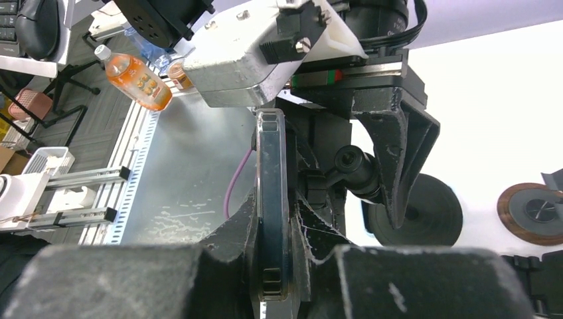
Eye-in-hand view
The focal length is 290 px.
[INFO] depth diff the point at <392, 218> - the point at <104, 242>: -44 cm.
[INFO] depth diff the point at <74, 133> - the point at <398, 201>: 205 cm.
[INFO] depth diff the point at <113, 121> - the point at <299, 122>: 197 cm.
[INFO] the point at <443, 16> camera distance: 62 cm.
